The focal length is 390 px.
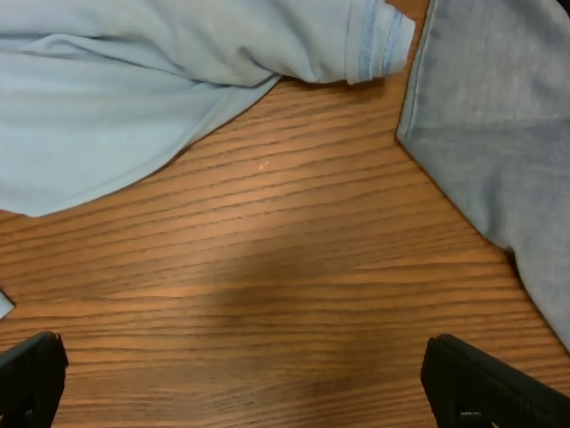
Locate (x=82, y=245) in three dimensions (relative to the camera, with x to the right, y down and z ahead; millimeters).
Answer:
(-144, 22, 260)

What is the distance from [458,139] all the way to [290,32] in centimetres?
13.2

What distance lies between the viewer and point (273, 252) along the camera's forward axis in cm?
27.0

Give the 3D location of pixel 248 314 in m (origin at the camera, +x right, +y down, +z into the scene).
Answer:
(-0.026, 0.069, 0.266)

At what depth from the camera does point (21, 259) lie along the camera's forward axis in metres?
0.256

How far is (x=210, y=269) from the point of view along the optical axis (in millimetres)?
266

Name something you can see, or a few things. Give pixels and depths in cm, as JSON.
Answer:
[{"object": "denim", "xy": [510, 155], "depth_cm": 26.5}, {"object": "shirt", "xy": [81, 107], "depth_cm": 26.5}]

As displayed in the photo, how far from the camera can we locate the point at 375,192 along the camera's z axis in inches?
10.92

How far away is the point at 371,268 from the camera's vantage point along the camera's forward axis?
0.274 meters

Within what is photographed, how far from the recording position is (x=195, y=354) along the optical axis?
0.858ft

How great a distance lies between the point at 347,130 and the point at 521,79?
0.122 m

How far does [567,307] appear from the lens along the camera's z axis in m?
0.271

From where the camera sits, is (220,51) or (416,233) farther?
(416,233)

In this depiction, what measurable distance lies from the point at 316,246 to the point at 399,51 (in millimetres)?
135

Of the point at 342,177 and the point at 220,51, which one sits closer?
the point at 220,51

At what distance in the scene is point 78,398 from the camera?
0.254 meters

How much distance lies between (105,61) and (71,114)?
0.046 meters
